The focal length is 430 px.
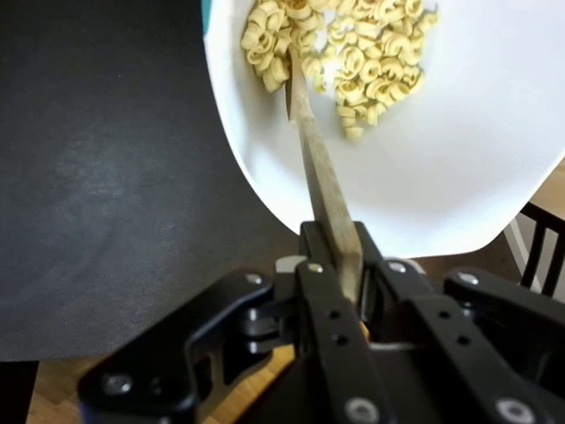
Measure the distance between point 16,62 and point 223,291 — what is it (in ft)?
1.13

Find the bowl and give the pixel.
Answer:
[501, 135]

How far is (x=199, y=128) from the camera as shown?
1.384 ft

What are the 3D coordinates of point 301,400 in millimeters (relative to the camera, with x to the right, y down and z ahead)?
(4, 37, 85)

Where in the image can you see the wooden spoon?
(321, 171)

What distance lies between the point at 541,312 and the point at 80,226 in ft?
1.36

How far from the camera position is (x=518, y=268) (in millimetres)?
1914

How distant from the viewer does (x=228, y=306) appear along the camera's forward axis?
0.11 meters

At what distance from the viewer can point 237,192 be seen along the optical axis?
1.530ft

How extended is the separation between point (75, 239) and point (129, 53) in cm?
19.3

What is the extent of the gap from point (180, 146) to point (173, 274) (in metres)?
0.15

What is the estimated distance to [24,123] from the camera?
37.0 cm

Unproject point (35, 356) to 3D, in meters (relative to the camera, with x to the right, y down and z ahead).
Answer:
(-0.281, 0.165, 0.476)

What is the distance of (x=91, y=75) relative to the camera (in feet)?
1.22

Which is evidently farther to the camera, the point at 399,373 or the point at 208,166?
the point at 208,166

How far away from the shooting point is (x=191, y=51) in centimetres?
39.0

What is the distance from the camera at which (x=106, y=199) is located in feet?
1.39

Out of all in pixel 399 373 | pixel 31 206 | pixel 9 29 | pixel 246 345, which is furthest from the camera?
pixel 31 206

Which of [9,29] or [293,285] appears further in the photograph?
[9,29]
